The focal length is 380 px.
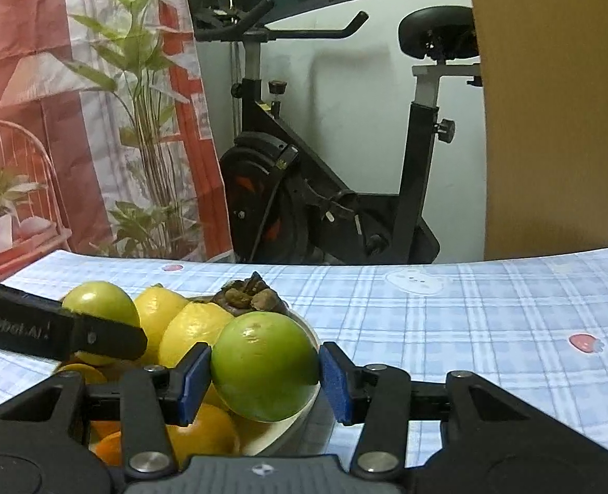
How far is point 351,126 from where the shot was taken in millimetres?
1256

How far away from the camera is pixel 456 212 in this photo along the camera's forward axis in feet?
3.656

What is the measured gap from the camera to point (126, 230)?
0.980 meters

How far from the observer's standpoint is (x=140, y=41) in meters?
0.895

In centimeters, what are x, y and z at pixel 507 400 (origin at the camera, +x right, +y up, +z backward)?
(4.7, -3.4, -7.4)

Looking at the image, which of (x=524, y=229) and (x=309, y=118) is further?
(x=309, y=118)

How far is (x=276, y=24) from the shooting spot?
127.0 cm

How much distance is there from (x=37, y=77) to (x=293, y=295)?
2.795 ft

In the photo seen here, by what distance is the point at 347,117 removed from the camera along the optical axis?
4.105 feet

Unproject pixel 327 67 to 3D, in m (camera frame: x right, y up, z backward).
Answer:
(0.091, 0.606, -1.225)

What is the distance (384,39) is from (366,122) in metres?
0.282

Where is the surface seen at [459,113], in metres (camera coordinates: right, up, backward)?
(0.449, 0.375, -1.001)

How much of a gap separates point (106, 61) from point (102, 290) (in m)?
0.911

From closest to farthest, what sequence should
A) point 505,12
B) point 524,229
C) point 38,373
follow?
point 38,373 < point 505,12 < point 524,229

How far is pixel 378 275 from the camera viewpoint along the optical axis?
14.92 inches

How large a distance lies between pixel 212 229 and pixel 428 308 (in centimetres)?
95.8

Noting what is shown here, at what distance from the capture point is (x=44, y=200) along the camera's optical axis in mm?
797

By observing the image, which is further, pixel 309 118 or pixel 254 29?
pixel 309 118

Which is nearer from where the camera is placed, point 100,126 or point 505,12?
point 505,12

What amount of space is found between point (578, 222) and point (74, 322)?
50.8 centimetres

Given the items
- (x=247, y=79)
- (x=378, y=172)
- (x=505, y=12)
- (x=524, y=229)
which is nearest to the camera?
(x=505, y=12)

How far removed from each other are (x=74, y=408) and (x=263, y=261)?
1270mm

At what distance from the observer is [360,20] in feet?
3.230
